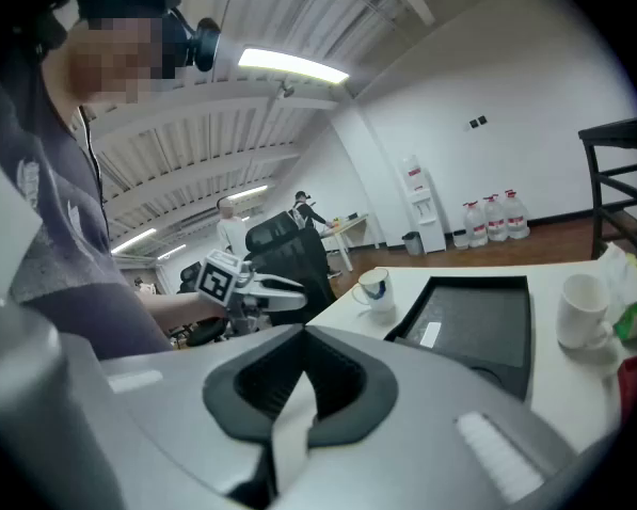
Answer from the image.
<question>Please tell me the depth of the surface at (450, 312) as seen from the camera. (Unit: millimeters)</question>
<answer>roughly 288 mm</answer>
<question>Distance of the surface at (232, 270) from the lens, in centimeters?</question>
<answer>roughly 23 cm</answer>
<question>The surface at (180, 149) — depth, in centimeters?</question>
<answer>roughly 178 cm</answer>
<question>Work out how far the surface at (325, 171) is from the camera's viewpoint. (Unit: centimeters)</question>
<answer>roughly 342 cm</answer>
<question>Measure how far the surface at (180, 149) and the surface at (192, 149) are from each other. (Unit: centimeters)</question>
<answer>roughly 21 cm</answer>
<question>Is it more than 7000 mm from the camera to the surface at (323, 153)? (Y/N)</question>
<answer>N</answer>
